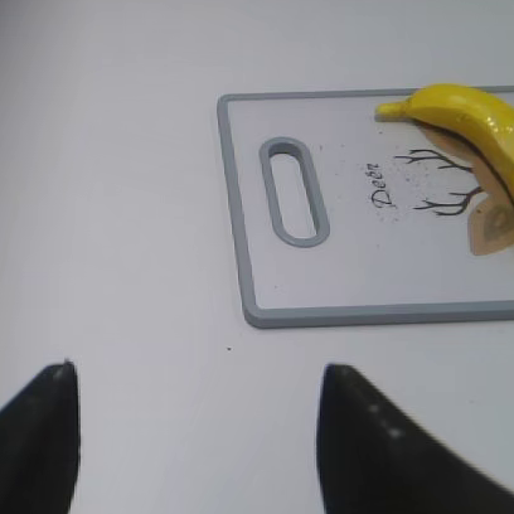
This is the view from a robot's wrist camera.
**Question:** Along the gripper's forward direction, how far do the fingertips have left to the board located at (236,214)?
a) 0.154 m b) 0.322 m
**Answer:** b) 0.322 m

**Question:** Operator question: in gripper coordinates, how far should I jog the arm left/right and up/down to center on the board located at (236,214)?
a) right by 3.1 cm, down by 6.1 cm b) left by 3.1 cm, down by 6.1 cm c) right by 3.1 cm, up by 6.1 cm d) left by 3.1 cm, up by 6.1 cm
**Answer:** a) right by 3.1 cm, down by 6.1 cm

